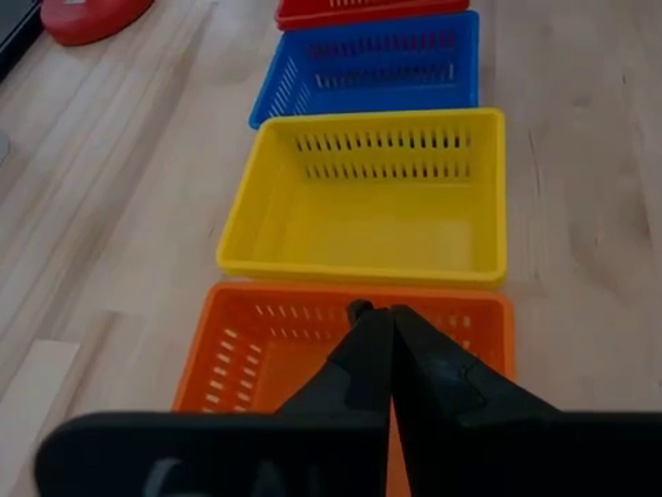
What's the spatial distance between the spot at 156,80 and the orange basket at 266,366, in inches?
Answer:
14.7
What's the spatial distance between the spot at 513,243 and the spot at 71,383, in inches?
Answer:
12.3
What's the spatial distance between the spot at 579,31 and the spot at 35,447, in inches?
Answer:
21.0
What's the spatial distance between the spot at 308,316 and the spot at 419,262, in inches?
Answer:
3.4
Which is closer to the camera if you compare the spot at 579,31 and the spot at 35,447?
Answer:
spot at 35,447
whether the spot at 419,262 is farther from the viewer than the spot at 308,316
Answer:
Yes.
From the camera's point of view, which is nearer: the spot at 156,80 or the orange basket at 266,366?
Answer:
orange basket at 266,366
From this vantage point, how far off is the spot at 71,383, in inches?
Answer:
12.2
